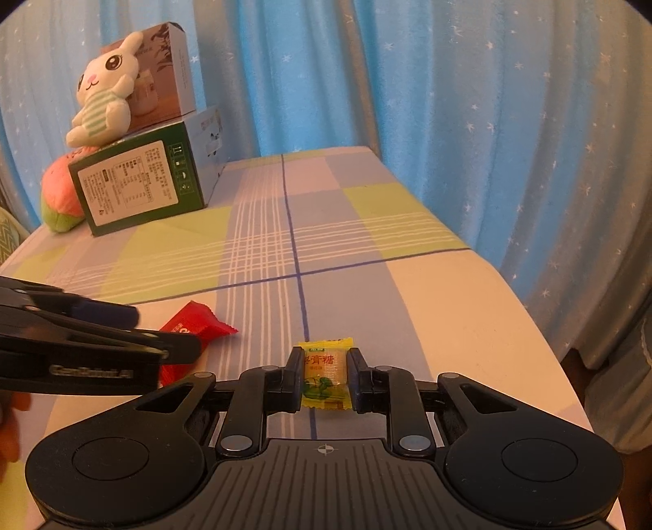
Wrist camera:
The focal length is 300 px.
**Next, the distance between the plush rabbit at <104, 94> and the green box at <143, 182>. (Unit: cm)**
16.0 centimetres

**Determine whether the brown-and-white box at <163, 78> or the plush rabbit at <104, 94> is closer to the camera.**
the plush rabbit

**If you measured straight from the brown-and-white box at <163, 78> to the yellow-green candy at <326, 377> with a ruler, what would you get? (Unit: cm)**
51.9 centimetres

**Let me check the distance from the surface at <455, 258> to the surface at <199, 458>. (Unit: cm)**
26.4 centimetres

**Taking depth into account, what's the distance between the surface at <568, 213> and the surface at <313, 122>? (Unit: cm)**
71.5 centimetres

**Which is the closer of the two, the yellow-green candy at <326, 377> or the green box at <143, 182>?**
the yellow-green candy

